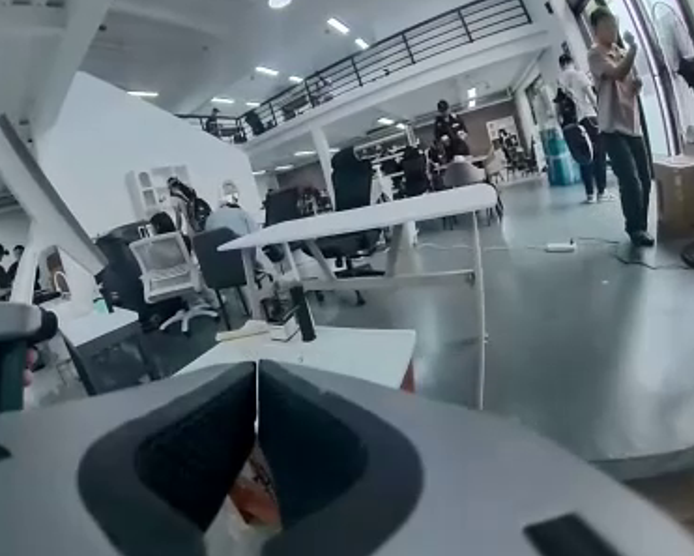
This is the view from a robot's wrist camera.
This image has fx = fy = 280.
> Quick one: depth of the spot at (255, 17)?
The z-distance from the camera to the spot at (255, 17) is 4.31 m.
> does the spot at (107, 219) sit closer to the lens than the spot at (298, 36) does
Yes.
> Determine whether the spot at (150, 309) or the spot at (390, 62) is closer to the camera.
Looking at the spot at (150, 309) and the spot at (390, 62), what sits nearer the lens is the spot at (150, 309).
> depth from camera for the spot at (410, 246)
The spot at (410, 246) lies at roughly 3.11 m from the camera.
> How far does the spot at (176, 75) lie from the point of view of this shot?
The depth at the spot at (176, 75) is 4.60 m.
